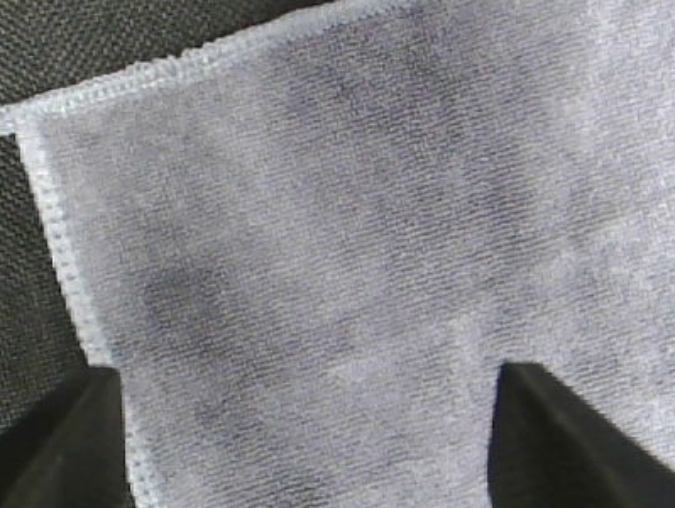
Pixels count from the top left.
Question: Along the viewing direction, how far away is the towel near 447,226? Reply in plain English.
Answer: From the lens, the towel near 447,226 is about 7.8 in away.

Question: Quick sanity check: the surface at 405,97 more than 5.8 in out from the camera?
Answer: Yes.

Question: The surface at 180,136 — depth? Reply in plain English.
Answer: Relative to the camera, the surface at 180,136 sits at a depth of 7.6 in.

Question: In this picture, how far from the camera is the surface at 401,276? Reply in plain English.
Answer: Along the camera's viewing axis, the surface at 401,276 is 7.8 in out.

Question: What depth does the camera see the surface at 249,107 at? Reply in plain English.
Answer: In this image, the depth of the surface at 249,107 is roughly 7.6 in.

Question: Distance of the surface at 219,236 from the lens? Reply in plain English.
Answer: Measured from the camera, the surface at 219,236 is 7.7 in away.

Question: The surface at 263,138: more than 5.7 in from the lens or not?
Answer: Yes.

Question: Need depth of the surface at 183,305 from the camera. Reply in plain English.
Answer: From the lens, the surface at 183,305 is about 7.7 in away.

